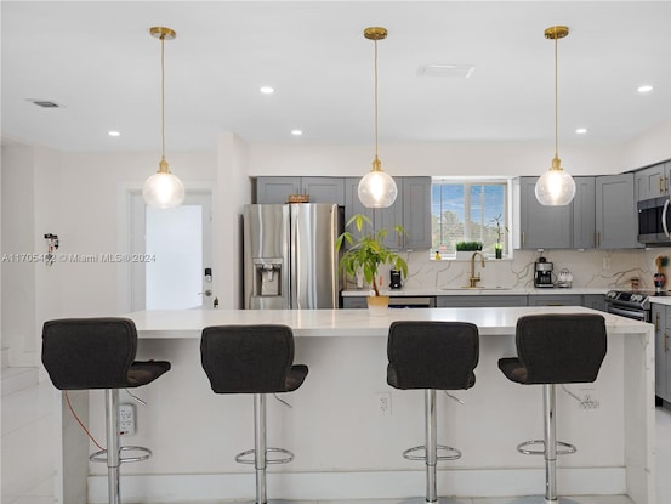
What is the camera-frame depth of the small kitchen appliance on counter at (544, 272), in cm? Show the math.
Edges: (543, 256), (543, 288)
Physical span parallel to the image plane ≈ 34.6 cm
Apparent span = 288 - 256 = 32 px
Focal length ≈ 570 px
Distance from the camera = focal length * physical span / apparent span = 570 * 34.6 / 32 = 616.3 cm
